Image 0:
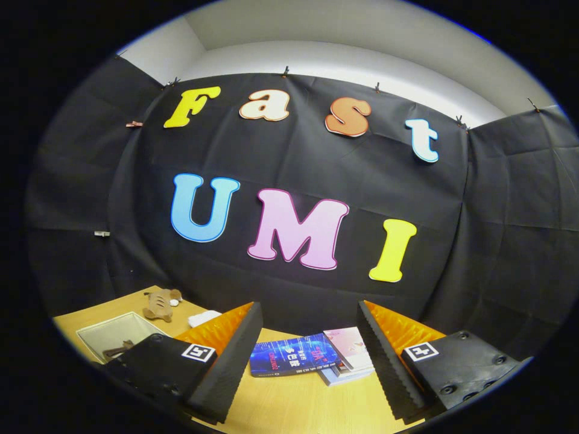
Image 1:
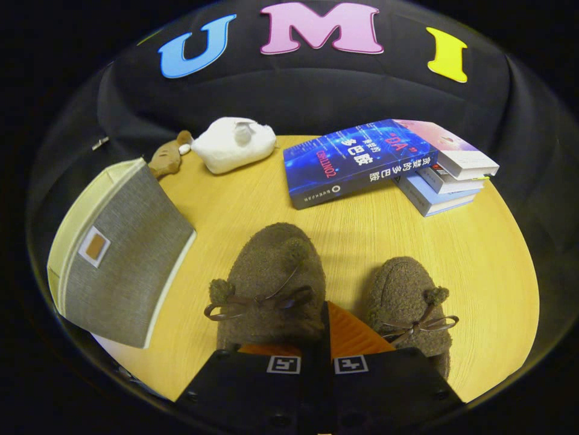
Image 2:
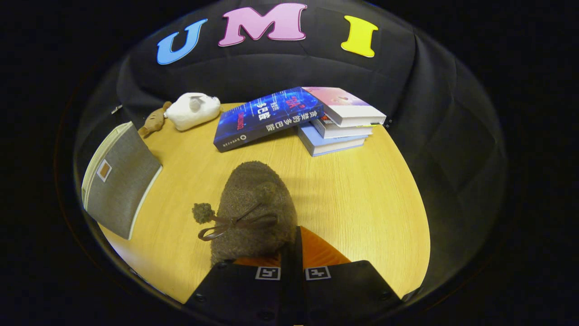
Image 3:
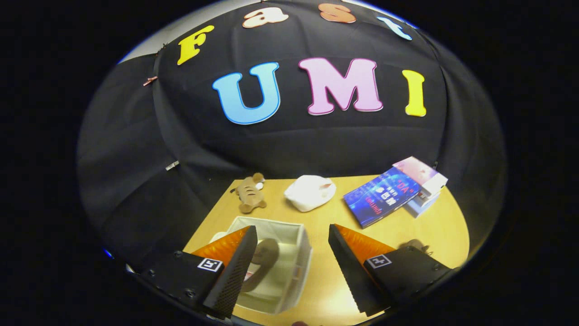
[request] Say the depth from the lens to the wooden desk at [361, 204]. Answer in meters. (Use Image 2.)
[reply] It's roughly 0.255 m from the lens.
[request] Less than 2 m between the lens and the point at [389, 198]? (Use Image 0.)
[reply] Yes
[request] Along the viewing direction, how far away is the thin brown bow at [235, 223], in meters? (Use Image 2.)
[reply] Looks like 0.108 m.
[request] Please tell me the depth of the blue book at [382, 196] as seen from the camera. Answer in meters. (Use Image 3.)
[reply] It's roughly 0.444 m from the lens.
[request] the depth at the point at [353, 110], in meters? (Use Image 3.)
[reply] That's 0.568 m.
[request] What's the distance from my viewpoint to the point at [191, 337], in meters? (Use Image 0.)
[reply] Estimated at 0.083 m.
